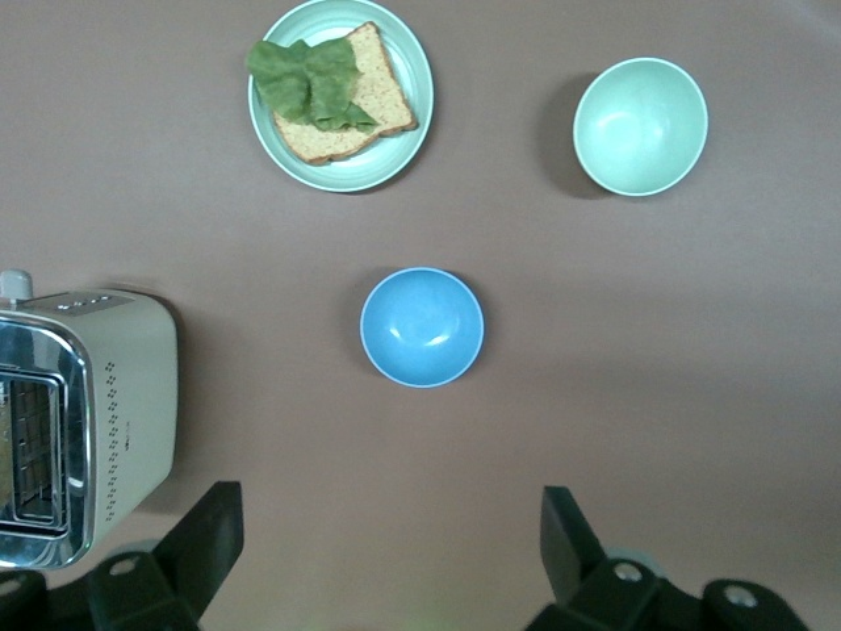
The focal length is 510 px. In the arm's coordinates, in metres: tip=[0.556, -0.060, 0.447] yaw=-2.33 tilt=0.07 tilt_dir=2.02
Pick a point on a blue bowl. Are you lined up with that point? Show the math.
Blue bowl: at (422, 322)
Spot straight below the gripper: (425, 316)
Offset right in the picture: about -0.004 m
Offset up in the picture: about -0.008 m
Picture right, in the arm's axes = (cos(yaw), sin(yaw)) = (cos(-2.33), sin(-2.33)) = (-0.688, -0.725)
Picture up, in the arm's axes = (-sin(yaw), cos(yaw)) = (0.725, -0.688)
Move = offset right * picture right + offset up * picture up = -0.004 * (-0.688, -0.725) + (-0.008) * (0.725, -0.688) = (-0.003, 0.008) m
Goal = tip + move = (0.556, -0.060) + (-0.003, 0.008) = (0.553, -0.052) m
Distance to move = sqrt((-0.003)^2 + 0.008^2) = 0.009 m
Lined up (within 0.02 m)? 0.009 < 0.02, so yes
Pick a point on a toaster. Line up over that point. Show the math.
Toaster: at (88, 358)
Spot straight below the gripper: (425, 316)
Offset right in the picture: about -0.298 m
Offset up in the picture: about -0.008 m
Picture right, in the arm's axes = (cos(yaw), sin(yaw)) = (cos(-2.33), sin(-2.33)) = (-0.688, -0.725)
Picture up, in the arm's axes = (-sin(yaw), cos(yaw)) = (0.725, -0.688)
Move = offset right * picture right + offset up * picture up = -0.298 * (-0.688, -0.725) + (-0.008) * (0.725, -0.688) = (0.199, 0.222) m
Goal = tip + move = (0.556, -0.060) + (0.199, 0.222) = (0.755, 0.162) m
Distance to move = sqrt(0.199^2 + 0.222^2) = 0.298 m
Lined up to begin with (within 0.02 m)? 0.298 >= 0.02, so no
